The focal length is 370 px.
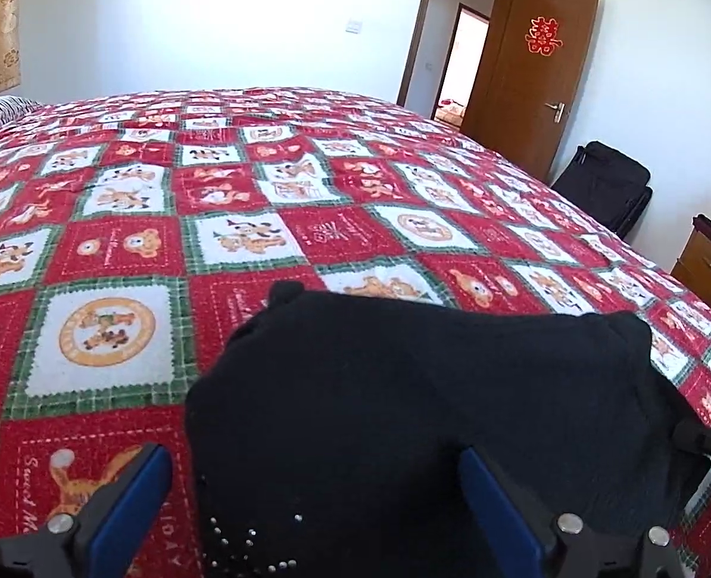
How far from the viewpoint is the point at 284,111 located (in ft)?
2.560

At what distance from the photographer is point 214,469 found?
9.6cm

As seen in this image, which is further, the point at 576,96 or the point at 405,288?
the point at 576,96

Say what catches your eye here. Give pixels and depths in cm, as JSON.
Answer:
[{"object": "red patchwork bedspread", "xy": [104, 344], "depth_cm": 14.3}, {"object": "black pants", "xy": [414, 415], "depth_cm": 11.9}]

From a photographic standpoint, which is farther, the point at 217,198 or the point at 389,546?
the point at 217,198

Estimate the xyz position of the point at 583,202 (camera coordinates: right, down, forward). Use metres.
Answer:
(1.402, -0.577, 1.875)

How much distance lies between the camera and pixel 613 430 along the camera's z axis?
140 millimetres

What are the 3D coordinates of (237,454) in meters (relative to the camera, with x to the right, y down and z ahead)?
(-0.036, 0.051, 0.100)

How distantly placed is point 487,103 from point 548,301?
2932 mm

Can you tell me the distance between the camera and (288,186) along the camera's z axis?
0.366 meters

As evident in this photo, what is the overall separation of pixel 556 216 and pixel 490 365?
0.562m

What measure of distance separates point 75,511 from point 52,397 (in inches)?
2.20

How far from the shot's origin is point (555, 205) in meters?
0.648

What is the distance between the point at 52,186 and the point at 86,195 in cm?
7.3

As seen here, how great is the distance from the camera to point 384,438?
110 mm

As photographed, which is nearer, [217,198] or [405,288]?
[405,288]

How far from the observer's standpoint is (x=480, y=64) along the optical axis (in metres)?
2.552

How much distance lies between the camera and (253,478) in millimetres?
95
